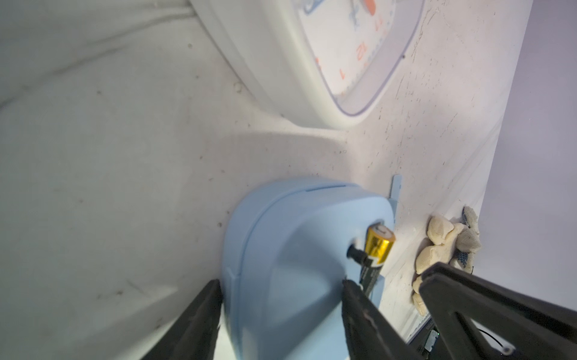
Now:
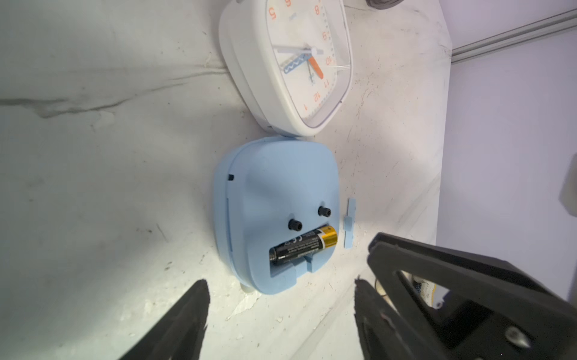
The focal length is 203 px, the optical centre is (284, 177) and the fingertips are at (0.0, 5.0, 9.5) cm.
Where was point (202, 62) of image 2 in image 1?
[149, 0]
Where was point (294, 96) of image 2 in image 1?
[324, 59]
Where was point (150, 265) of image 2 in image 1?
[131, 330]
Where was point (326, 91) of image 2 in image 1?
[377, 37]
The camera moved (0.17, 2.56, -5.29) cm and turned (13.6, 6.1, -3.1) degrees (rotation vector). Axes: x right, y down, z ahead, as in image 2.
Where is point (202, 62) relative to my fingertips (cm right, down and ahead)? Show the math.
Same point in image 1: (149, 0)
Lens distortion: small
Without the rotation = (149, 0) rotated by (-13.6, -6.1, 3.1) degrees = (149, 56)
Parallax in x = 149 - 202 = -53 px
Pixels from centre = 149 - 284 = -135 px
Depth = (focal length * move right - pixels from centre * move ahead) / parallax = (203 * 0.17 - (-135) * (-5.29)) / (-53) = (34.51 - 714.15) / (-53) = -679.64 / (-53) = 12.8 cm
Right of the camera ~ -5.1 cm
Down from the camera ~ -6.8 cm
From the fingertips = (right, down, depth) - fingertips = (-5.1, -6.8, 12.8) - (0.0, 5.0, 9.5) = (-5.1, -11.8, 3.3) cm
Between the fingers? no
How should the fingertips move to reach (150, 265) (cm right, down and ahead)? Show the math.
Same point in image 1: (131, 330)
Lens distortion: small
Without the rotation = (131, 330) rotated by (-13.6, -6.1, 3.1) degrees = (30, 437)
Parallax in y = 437 - 265 = 172 px
Pixels from centre = 437 - 177 = 260 px
Depth = (focal length * move down - pixels from centre * move ahead) / parallax = (203 * 2.56 - 260 * (-5.29)) / 172 = (519.68 - (-1375.4)) / 172 = 1895.08 / 172 = 11.0 cm
Right of the camera ~ -7.3 cm
Down from the camera ~ 4.5 cm
From the fingertips = (right, down, depth) - fingertips = (-7.3, 4.5, 11.0) - (0.0, 5.0, 9.5) = (-7.3, -0.5, 1.5) cm
Between the fingers? no
